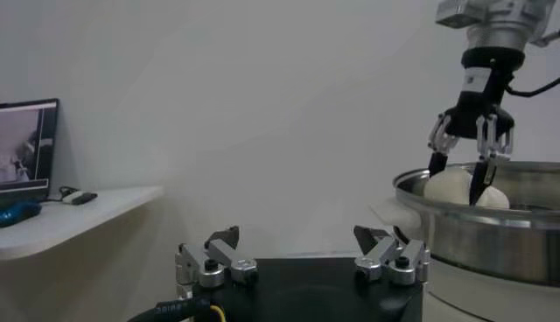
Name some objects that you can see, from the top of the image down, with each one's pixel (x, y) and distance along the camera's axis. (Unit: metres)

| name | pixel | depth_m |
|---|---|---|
| blue computer mouse | [20, 211] | 0.457 |
| metal steamer pot | [521, 242] | 0.272 |
| white electric cooker | [487, 264] | 0.293 |

